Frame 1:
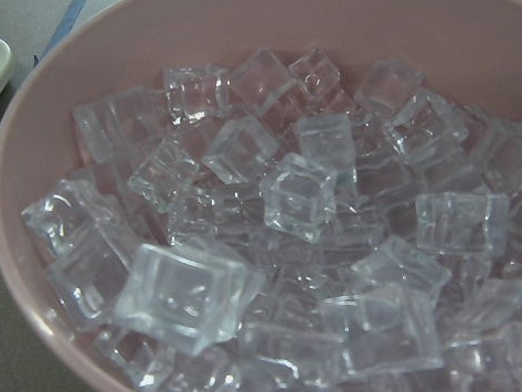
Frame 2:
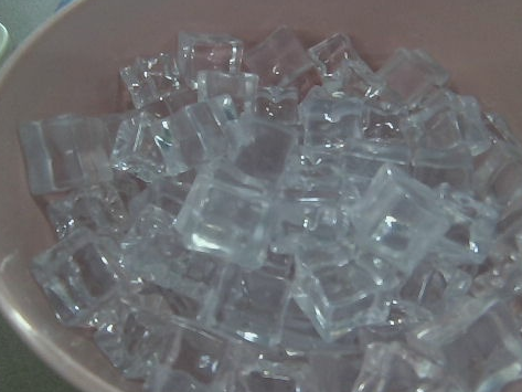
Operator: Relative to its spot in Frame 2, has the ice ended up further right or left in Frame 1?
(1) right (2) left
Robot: (1) right
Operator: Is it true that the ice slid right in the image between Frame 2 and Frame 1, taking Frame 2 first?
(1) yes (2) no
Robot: (1) yes
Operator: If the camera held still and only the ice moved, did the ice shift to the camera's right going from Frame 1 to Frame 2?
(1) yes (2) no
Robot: (2) no
